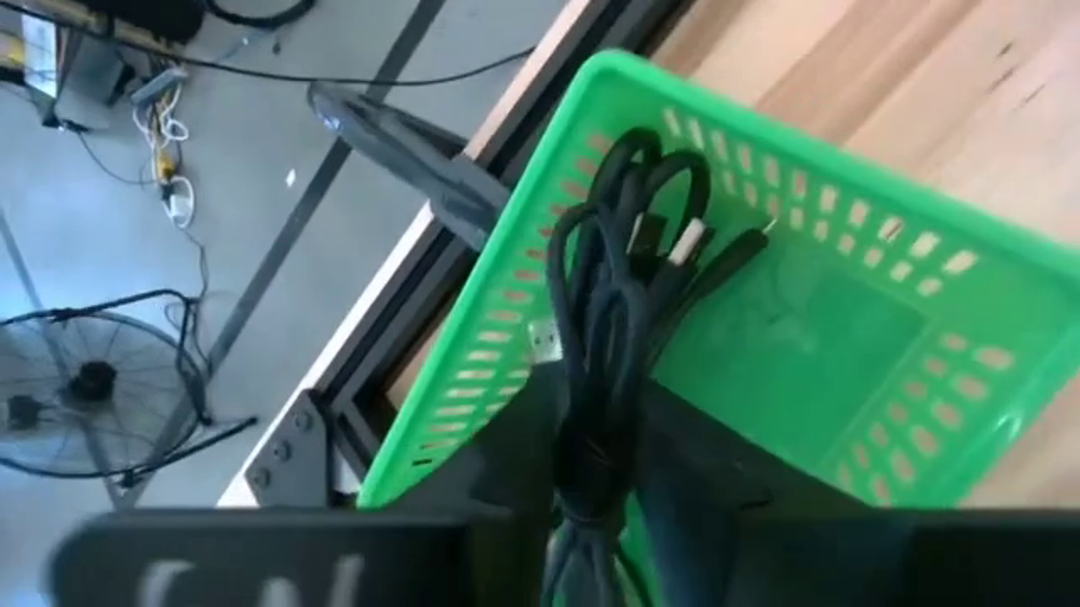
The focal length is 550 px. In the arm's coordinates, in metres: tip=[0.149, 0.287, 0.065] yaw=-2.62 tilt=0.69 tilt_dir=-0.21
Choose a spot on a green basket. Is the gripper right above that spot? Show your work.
Green basket: pixel (846, 338)
Where the gripper would land: (701, 386)
Offset right in the picture ≈ 0.042 m
Offset up in the picture ≈ 0.014 m
Picture right, in the arm's axes = (cos(yaw), sin(yaw)) = (cos(-2.62), sin(-2.62)) = (-0.867, -0.498)
Picture up, in the arm's axes = (-sin(yaw), cos(yaw)) = (0.498, -0.867)
Move = offset right × picture right + offset up × picture up = 0.042 × (-0.867, -0.498) + 0.014 × (0.498, -0.867) = (-0.029, -0.033) m
Goal = tip + move = (0.149, 0.287) + (-0.029, -0.033) = (0.120, 0.254) m
Length of the move = √((-0.029)² + (-0.033)²) = 0.044 m
Lined up (within 0.02 m)? 0.044 ≥ 0.02, so no
